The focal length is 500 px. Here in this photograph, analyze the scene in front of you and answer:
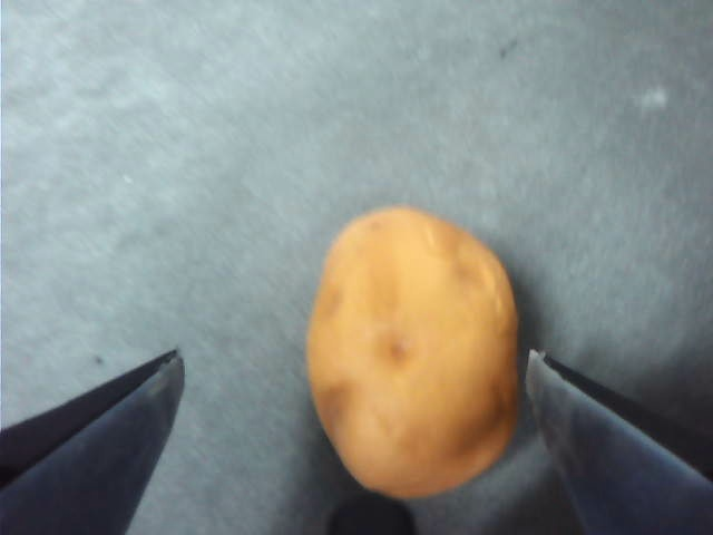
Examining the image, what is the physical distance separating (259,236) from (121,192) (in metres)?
0.075

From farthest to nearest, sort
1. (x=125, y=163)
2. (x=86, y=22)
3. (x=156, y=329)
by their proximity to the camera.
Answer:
(x=86, y=22) → (x=125, y=163) → (x=156, y=329)

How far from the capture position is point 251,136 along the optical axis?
9.33 inches

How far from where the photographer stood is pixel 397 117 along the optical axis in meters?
0.230

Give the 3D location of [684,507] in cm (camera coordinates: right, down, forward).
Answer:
(5.2, 3.9, 8.2)

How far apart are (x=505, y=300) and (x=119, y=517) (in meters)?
0.103

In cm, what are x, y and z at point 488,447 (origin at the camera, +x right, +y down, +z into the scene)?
(3.1, 4.5, 12.5)

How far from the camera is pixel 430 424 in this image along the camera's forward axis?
118 millimetres

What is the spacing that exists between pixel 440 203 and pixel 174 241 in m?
0.112

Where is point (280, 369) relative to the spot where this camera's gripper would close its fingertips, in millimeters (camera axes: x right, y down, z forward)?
(-30, 11, 43)

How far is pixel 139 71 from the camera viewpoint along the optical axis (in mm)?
274

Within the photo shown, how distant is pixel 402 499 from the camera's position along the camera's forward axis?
150 mm

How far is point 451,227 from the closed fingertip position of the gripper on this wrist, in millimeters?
47

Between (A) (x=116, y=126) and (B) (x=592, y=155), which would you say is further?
(A) (x=116, y=126)

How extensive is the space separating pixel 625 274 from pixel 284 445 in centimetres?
13.0

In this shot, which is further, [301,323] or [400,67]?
[400,67]

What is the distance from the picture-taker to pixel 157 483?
0.536 feet

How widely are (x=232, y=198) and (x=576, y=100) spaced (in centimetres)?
15.6

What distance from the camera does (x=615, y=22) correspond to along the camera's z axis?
0.240 m

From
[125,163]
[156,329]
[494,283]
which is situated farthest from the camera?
[125,163]

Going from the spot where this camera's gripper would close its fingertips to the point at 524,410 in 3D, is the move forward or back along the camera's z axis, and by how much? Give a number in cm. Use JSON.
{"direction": "forward", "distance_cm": 2.3}

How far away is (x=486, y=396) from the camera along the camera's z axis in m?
0.123

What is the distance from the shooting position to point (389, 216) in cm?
15.3

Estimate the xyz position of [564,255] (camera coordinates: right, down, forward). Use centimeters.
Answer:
(7.2, -0.4, 18.3)

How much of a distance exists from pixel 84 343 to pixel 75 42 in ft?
0.662

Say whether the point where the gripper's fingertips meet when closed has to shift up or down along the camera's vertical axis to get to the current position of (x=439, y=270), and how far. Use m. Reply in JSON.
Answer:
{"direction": "up", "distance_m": 0.025}

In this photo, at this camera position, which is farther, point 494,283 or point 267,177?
point 267,177
